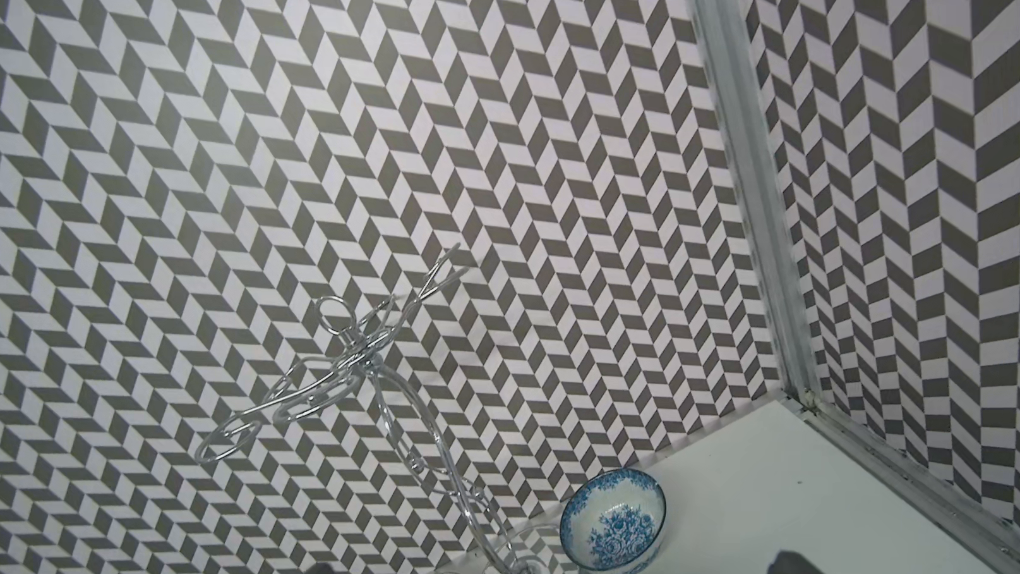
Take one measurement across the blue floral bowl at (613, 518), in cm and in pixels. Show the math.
Real span ≈ 11.4 cm
Edge pixels: (562, 514), (662, 530)
Span in the image = √((662 − 562)² + (530 − 514)²) = 101 px
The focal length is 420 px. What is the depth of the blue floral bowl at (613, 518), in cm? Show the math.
Distance = focal length × real span ÷ span in the image = 420 × 11.4 ÷ 101 = 47.4 cm
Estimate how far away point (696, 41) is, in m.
0.439
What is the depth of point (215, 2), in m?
0.381
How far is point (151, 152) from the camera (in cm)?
41.3
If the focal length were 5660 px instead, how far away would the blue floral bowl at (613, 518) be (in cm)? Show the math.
Distance = focal length × real span ÷ span in the image = 5660 × 11.4 ÷ 101 = 638.9 cm
